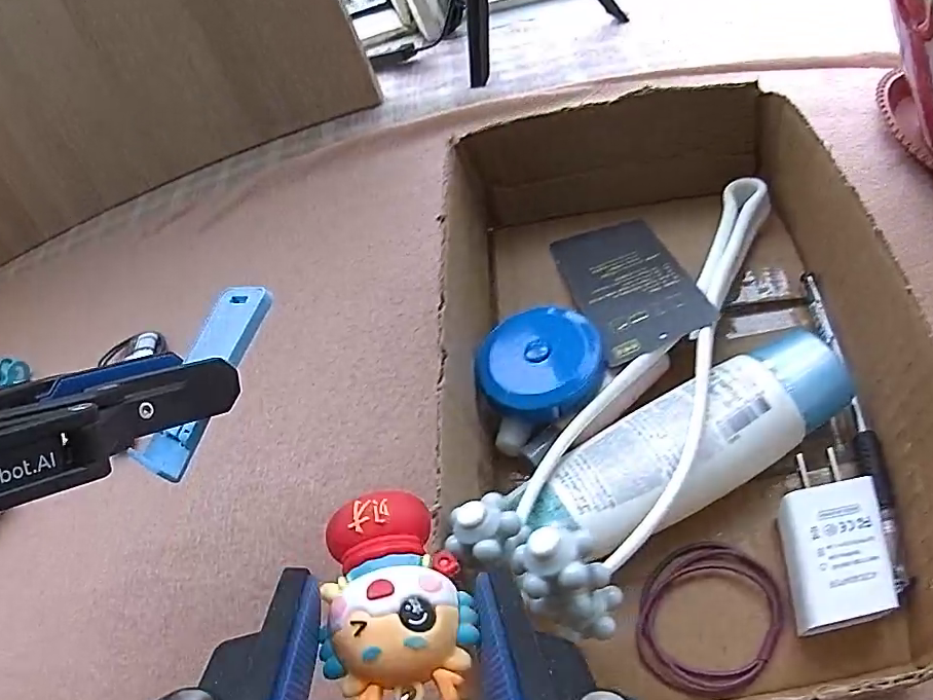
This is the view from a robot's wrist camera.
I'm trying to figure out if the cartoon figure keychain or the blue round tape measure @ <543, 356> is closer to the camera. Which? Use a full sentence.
Of the two, the cartoon figure keychain and the blue round tape measure @ <543, 356>, the one nearest the camera is the cartoon figure keychain.

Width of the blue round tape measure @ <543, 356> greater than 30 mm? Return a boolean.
True

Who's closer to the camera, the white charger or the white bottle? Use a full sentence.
From the camera's viewpoint, the closer of the white charger and the white bottle is the white charger.

